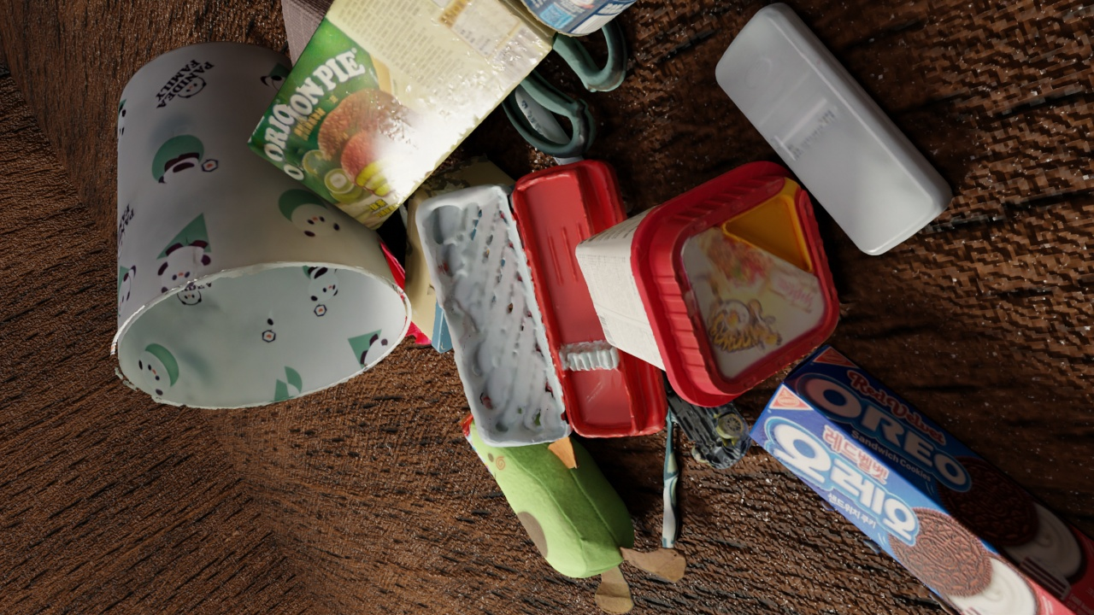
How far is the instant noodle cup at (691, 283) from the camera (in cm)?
46.7
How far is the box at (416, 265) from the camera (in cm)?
67.8
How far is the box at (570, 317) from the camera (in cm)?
57.2
